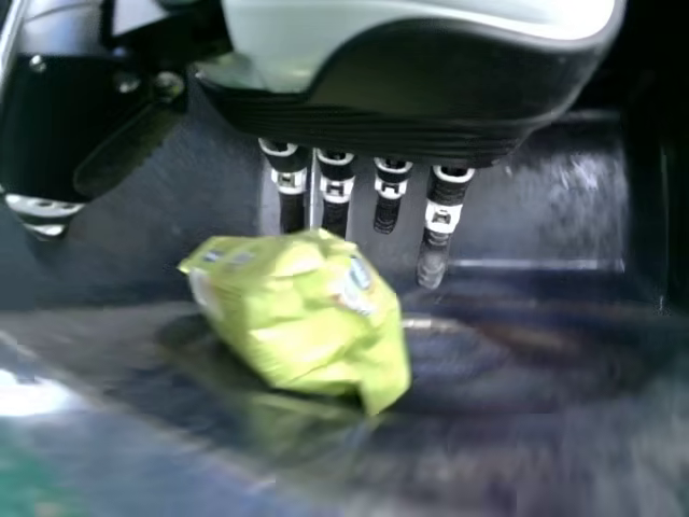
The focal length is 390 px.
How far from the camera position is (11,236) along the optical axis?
13.5cm

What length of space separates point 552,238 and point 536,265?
27 mm

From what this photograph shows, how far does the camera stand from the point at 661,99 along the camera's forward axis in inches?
9.02

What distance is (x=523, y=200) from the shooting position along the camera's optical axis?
0.32 meters

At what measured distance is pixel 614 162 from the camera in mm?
282

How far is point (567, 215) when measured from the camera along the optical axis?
0.30 m

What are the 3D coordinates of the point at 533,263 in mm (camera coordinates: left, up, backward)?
(-148, -25, -317)

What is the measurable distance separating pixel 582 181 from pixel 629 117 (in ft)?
0.22

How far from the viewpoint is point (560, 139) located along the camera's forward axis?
30.6 centimetres

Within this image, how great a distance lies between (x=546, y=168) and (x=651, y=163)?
92mm

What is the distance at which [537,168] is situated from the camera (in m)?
0.32

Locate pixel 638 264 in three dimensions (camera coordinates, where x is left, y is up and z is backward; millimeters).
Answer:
(-221, -24, -264)

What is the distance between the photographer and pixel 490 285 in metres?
0.32

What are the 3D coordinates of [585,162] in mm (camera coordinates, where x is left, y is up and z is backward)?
(-189, 61, -296)

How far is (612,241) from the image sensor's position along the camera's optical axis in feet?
0.93
